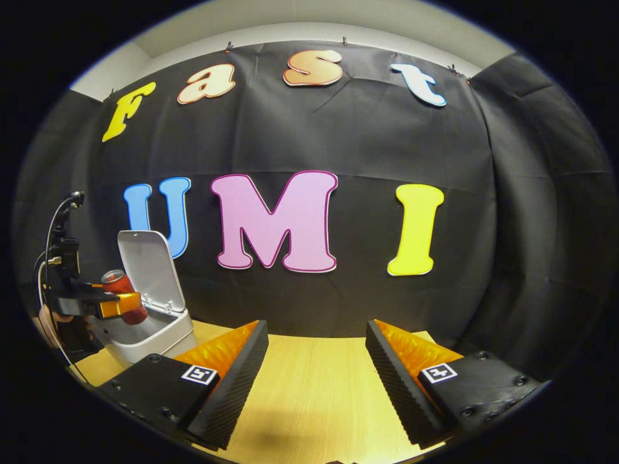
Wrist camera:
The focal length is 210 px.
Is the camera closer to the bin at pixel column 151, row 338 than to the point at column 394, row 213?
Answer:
yes
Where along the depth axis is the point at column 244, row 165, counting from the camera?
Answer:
526 millimetres
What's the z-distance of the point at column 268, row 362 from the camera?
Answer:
508 millimetres
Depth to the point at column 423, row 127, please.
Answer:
497 millimetres
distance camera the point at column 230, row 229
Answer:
554 millimetres
